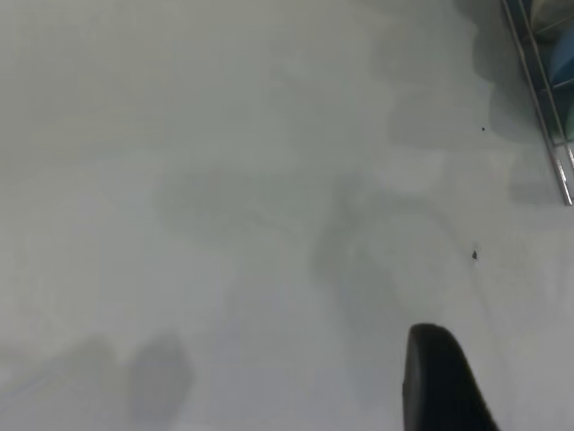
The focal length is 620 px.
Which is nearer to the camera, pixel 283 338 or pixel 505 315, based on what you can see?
pixel 283 338

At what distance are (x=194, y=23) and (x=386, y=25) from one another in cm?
11.8

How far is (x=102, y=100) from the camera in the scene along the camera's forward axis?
0.232 m

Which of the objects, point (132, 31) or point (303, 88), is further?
point (303, 88)

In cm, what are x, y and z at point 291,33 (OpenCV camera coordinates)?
(0.2, -8.5, 29.5)

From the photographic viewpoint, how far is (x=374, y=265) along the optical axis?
0.972 ft

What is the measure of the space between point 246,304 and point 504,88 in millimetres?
234

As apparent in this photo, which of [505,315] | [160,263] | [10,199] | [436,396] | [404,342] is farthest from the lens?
[505,315]

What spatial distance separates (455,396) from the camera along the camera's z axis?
0.096 m

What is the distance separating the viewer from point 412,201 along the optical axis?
12.63 inches

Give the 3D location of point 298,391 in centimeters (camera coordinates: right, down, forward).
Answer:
(0.5, 7.2, 25.7)

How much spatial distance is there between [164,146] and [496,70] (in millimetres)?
236

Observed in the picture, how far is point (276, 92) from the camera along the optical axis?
0.282 meters

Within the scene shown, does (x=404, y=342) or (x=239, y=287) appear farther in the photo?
(x=404, y=342)

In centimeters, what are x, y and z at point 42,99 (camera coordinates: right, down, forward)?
(-8.5, -4.0, 21.9)

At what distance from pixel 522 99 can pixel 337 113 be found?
158 millimetres

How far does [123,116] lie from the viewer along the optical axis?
9.29 inches

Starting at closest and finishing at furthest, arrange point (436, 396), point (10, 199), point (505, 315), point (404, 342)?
point (436, 396) < point (10, 199) < point (404, 342) < point (505, 315)

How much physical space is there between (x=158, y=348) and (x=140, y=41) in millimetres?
118

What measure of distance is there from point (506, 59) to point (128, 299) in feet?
0.951

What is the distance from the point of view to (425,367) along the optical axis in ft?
0.345

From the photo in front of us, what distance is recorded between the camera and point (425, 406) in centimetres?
9.4

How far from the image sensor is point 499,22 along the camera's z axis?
0.401 metres
